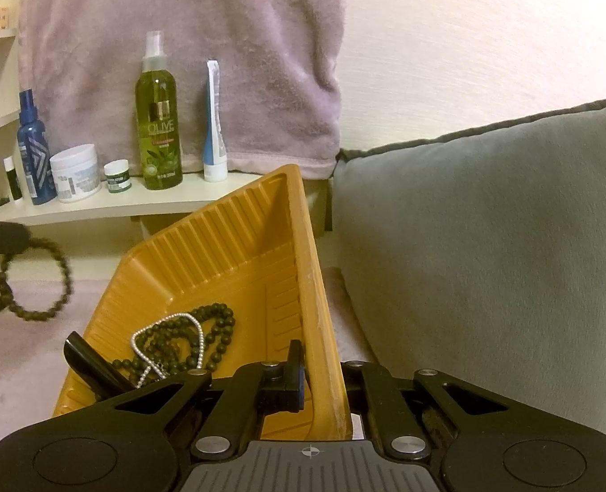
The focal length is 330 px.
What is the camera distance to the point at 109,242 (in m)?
0.439

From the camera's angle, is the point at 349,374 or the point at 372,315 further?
the point at 372,315

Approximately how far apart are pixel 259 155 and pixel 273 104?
64 millimetres

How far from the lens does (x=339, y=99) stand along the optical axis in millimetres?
370

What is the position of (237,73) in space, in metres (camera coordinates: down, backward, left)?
(-0.195, -0.335, 0.074)

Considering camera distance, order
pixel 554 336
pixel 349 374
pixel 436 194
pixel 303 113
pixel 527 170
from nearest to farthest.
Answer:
pixel 349 374 < pixel 554 336 < pixel 527 170 < pixel 436 194 < pixel 303 113

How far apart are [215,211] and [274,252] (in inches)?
2.50

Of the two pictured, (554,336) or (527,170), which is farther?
(527,170)

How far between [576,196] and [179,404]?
8.29 inches

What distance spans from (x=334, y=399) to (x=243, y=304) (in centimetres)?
17.7

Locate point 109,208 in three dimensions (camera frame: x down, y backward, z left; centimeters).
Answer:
(-4.4, -32.4, 21.4)

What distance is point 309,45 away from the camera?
326 millimetres

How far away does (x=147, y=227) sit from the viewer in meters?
0.350

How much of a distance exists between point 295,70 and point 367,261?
226 mm

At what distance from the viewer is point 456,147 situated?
0.240m

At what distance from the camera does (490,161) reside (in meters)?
0.199

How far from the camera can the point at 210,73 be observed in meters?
0.306

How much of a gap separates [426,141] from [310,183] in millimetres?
175

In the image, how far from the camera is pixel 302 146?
389 mm

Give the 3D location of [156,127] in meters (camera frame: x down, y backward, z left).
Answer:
(-0.130, -0.320, 0.158)

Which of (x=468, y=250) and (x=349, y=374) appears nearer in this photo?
(x=349, y=374)

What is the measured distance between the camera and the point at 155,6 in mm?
277

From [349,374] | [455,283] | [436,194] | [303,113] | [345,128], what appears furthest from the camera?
[345,128]
